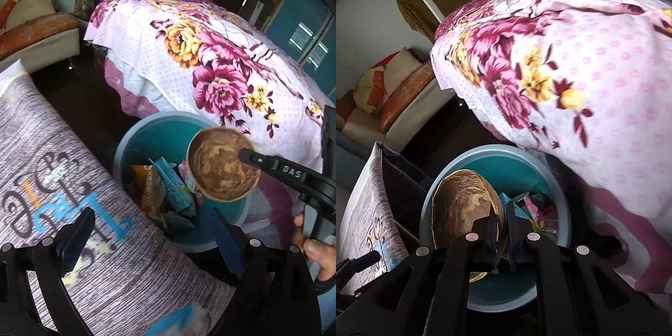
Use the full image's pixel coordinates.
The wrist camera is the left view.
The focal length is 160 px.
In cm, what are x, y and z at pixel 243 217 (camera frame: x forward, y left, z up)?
(23.3, -12.7, -8.0)

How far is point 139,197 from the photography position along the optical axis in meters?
0.294

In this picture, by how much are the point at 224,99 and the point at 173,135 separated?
0.433ft

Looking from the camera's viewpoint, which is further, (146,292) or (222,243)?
(146,292)

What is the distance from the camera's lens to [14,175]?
110 mm

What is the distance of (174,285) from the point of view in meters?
0.124

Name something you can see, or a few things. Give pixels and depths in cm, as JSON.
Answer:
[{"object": "lettered cloth", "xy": [25, 165], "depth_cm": 11.9}]

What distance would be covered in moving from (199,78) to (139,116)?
336mm

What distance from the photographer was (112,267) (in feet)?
0.371

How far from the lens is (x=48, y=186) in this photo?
0.122m

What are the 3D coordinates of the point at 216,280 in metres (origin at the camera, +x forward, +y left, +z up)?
(0.155, -0.065, -0.138)

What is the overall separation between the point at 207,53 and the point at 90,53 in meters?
1.128

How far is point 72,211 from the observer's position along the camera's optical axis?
0.401 ft

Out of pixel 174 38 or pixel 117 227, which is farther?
pixel 174 38

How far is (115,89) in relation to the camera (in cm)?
57.2

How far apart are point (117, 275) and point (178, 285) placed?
6.0 cm

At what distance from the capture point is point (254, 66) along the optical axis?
0.785 ft
